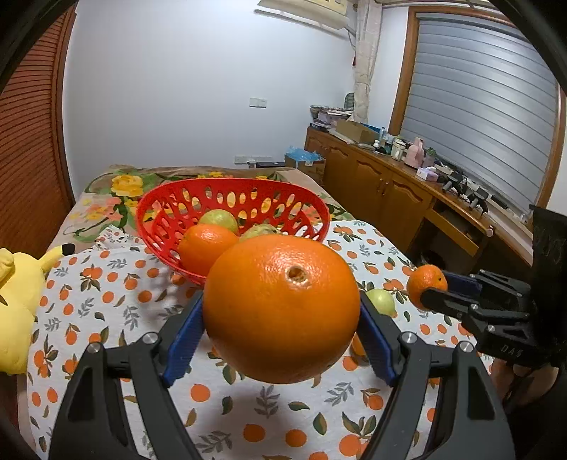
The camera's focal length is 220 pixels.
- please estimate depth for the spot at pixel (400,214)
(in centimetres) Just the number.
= 131.6
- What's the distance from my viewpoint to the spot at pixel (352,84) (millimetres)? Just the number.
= 1962
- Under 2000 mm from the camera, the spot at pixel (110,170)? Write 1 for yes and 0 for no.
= 1
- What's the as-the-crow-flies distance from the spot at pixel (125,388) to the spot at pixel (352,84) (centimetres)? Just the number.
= 279.6
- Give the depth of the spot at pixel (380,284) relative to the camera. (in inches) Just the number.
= 13.1
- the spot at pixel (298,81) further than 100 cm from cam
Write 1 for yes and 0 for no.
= 1
